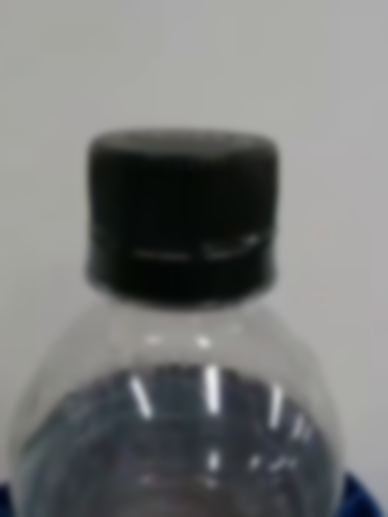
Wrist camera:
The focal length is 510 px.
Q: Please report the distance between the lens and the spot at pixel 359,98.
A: About 9.9 in.
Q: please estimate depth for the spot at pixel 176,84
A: I'd say 9.3 in.
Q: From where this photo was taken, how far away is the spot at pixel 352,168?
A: Roughly 10.1 in from the viewpoint.
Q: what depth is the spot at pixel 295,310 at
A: Roughly 10.1 in from the viewpoint.
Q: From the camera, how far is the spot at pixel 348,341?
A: 10.5 in.
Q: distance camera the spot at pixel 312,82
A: Estimated at 9.7 in.
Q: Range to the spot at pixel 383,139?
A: Estimated at 10.1 in.
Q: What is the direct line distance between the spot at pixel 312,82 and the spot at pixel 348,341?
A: That's roughly 5.1 in.
